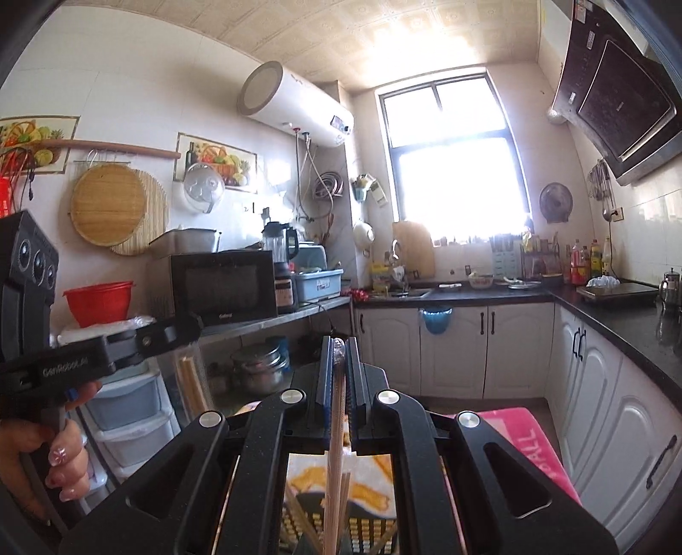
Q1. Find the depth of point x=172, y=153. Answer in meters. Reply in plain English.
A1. The camera is separated from point x=172, y=153 by 1.011 m.

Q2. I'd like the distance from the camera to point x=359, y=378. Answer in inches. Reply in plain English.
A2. Measured from the camera, point x=359, y=378 is 3.5 in away.

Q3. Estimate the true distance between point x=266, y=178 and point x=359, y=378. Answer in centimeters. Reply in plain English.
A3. The distance separating point x=266, y=178 and point x=359, y=378 is roughly 175.2 cm.

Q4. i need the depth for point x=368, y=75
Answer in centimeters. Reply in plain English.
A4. The distance between the lens and point x=368, y=75 is 186.3 cm.

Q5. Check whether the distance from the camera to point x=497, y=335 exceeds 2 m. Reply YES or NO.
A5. NO

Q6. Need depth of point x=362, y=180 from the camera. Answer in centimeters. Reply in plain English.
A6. Point x=362, y=180 lies at roughly 201.3 cm from the camera.

